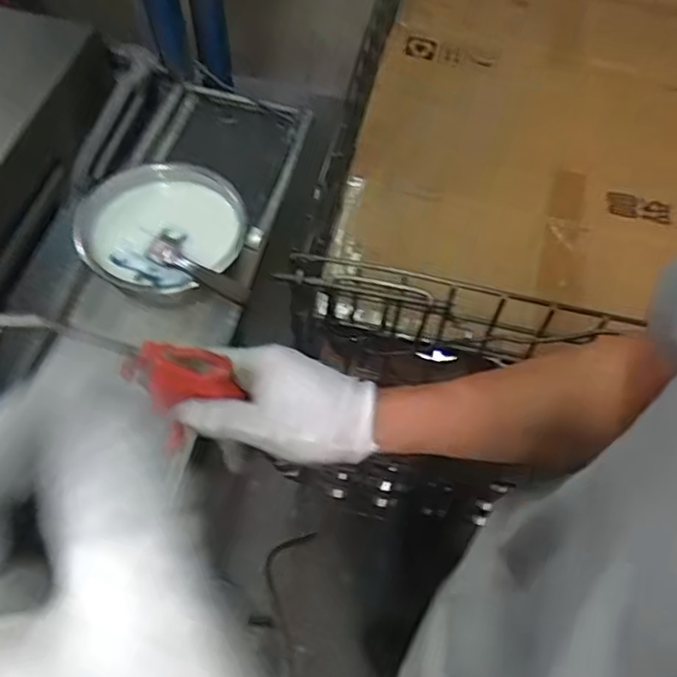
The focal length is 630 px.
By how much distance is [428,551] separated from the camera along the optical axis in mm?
1272

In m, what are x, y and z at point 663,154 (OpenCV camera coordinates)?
(0.525, -0.297, 1.009)

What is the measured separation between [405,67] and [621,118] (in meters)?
0.35

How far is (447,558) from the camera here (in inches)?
50.18

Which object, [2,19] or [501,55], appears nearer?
[2,19]

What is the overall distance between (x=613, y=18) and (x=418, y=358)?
0.60 metres

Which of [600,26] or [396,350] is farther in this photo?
[600,26]

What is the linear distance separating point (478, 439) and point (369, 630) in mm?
991

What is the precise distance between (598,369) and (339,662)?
103.4 cm

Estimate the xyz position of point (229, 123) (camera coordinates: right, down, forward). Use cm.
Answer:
(-14.5, -28.5, 83.0)

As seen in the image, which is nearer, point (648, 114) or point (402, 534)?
point (648, 114)

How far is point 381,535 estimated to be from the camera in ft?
4.13

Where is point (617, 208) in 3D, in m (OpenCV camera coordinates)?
(0.358, -0.166, 0.802)

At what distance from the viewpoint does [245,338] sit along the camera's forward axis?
0.95 m

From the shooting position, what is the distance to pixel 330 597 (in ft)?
4.12

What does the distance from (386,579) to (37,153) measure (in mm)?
996

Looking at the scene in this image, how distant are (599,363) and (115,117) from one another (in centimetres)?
68.9

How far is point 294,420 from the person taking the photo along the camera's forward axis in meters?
0.37

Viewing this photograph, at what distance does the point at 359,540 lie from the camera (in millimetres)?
1259

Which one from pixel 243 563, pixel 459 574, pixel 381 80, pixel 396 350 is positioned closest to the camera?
pixel 459 574

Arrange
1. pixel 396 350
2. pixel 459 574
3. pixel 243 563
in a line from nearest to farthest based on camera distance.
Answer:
1. pixel 459 574
2. pixel 396 350
3. pixel 243 563

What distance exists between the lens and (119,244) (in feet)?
2.15

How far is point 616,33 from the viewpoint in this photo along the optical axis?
92.0 centimetres
